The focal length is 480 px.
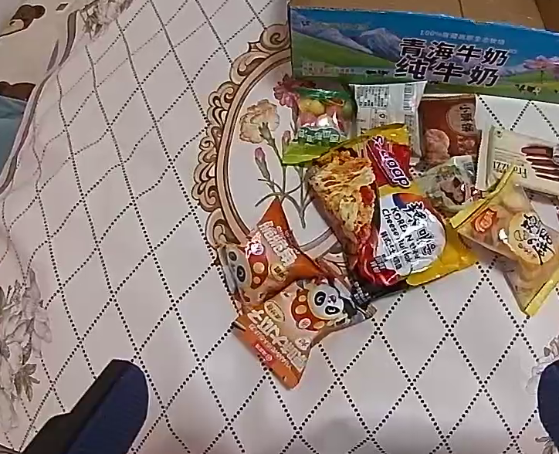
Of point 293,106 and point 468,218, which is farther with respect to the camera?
point 293,106

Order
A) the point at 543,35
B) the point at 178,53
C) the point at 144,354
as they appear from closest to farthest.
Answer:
the point at 543,35 → the point at 144,354 → the point at 178,53

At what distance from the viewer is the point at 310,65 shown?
0.439 metres

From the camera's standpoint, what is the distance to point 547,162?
0.396 meters

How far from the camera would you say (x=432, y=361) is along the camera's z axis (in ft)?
1.203

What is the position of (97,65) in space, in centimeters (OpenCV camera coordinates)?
(-23.6, -20.2, 55.2)

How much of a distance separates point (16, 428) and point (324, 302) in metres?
0.361

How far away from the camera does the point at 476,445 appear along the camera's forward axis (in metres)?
0.335

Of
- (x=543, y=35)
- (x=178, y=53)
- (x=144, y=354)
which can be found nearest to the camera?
(x=543, y=35)

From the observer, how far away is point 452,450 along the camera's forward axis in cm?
34.1

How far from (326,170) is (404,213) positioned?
8.4 centimetres

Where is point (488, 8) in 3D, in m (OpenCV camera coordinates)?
(0.226, -0.245, 0.453)

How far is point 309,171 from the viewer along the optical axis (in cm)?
44.8

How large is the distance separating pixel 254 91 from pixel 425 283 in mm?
259

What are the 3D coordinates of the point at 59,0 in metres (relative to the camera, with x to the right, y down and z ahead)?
(-0.612, -0.597, 1.080)

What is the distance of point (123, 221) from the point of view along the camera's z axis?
0.467 metres

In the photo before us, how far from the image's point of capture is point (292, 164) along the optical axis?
45.4cm

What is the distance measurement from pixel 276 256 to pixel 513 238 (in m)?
0.208

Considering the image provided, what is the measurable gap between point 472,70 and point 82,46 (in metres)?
0.492

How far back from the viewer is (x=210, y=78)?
49.5 cm

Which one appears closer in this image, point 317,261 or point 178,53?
point 317,261

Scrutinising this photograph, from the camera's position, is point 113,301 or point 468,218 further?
point 113,301
